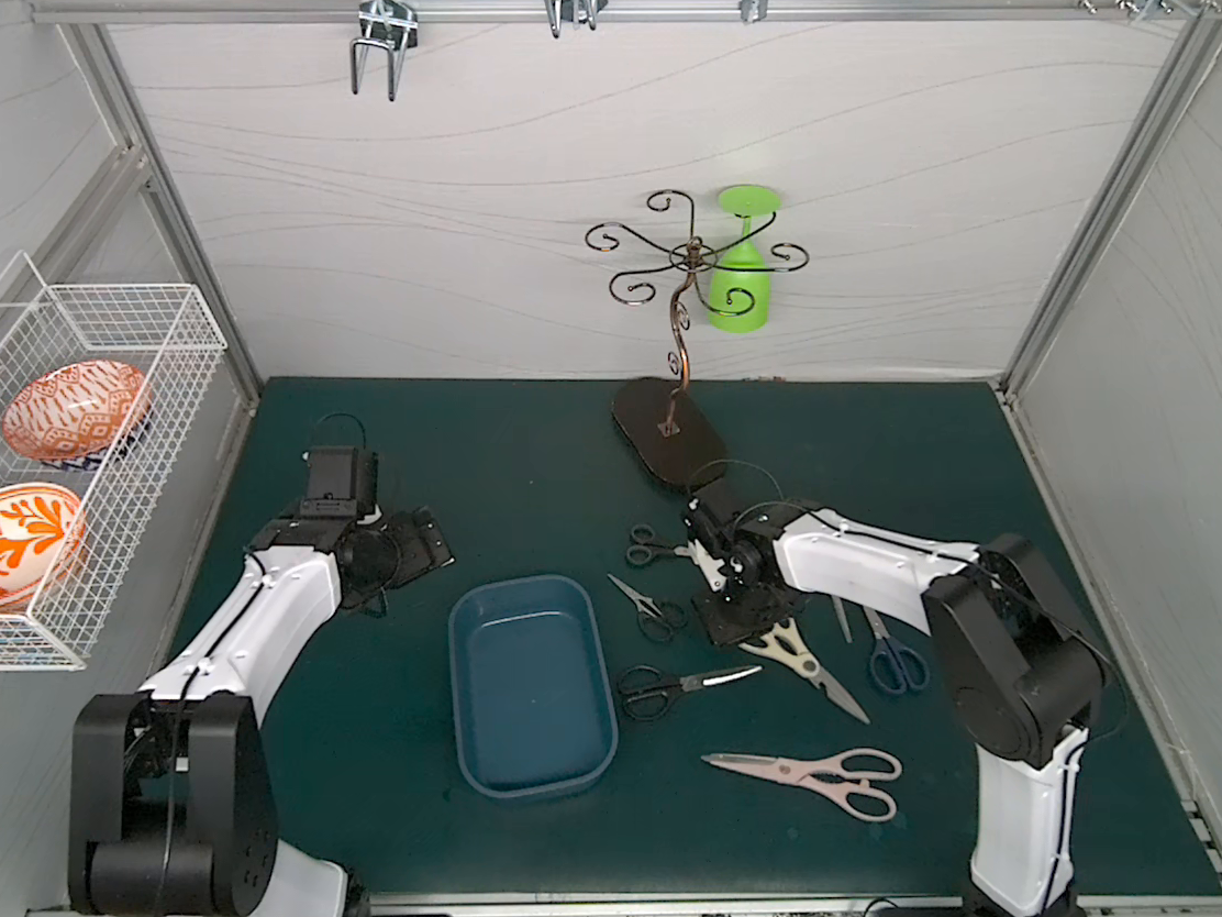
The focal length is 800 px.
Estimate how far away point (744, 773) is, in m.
0.86
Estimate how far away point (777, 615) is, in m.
0.84
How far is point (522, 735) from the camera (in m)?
0.89
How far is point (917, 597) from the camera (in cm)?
54.5
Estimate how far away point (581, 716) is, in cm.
89.2
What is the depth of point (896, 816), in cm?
83.3
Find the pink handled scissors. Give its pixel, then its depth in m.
(866, 795), 0.846 m
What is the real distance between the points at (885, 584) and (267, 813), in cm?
44.4
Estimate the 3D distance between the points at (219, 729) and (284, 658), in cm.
11.2
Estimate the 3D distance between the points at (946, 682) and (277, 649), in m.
0.46
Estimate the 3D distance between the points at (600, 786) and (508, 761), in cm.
10.3
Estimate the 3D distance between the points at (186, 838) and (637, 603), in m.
0.61
